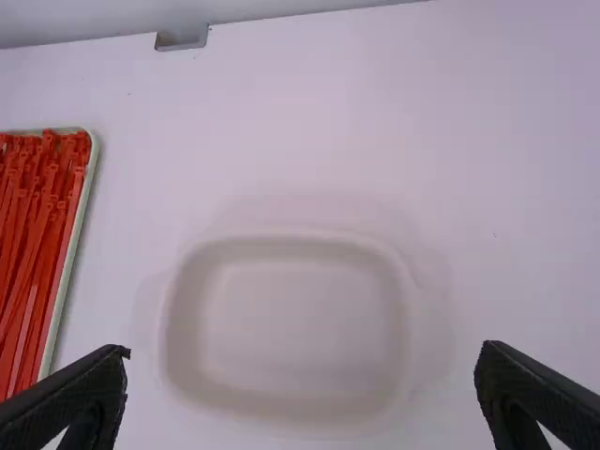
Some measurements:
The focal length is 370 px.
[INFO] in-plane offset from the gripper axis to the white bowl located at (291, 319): left: 1.0 centimetres and down: 12.7 centimetres
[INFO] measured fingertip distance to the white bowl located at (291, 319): 21.3 centimetres
